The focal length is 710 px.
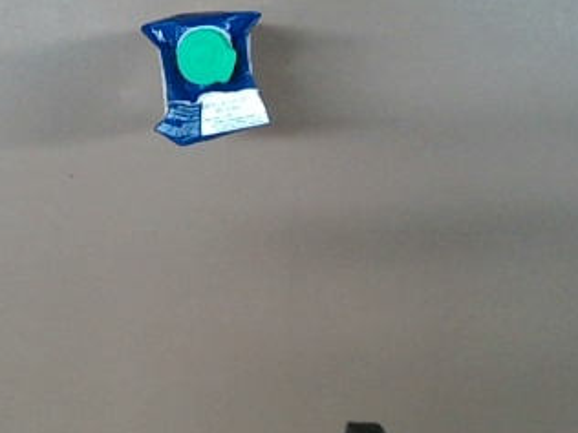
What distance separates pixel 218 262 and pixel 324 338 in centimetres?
12.1

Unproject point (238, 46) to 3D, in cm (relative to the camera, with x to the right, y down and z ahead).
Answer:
(-2.9, -9.6, 39.7)

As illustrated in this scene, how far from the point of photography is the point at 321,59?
1.967 ft

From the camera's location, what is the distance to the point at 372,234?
64.1 centimetres

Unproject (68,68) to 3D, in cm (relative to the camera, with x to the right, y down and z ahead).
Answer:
(-18.5, -12.5, 57.4)

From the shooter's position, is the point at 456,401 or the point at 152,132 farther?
the point at 456,401

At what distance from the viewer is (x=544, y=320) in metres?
0.677

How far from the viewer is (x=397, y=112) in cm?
61.8

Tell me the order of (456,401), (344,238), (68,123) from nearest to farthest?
(68,123) → (344,238) → (456,401)

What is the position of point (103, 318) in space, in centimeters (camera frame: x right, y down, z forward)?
(-16.8, 9.3, 62.9)

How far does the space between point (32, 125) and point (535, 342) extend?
489 millimetres

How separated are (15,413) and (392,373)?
0.352 m

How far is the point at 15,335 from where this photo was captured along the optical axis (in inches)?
24.52

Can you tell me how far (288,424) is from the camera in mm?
674

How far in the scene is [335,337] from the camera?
65.9 cm

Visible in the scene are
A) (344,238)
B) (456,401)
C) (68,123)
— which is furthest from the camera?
(456,401)

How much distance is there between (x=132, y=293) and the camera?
62.7 cm

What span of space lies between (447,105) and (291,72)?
13.4cm

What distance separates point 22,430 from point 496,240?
46.6cm

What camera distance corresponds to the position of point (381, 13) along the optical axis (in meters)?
0.597

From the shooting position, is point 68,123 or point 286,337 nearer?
point 68,123

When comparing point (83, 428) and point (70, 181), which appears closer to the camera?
point (70, 181)

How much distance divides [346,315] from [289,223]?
0.100 meters
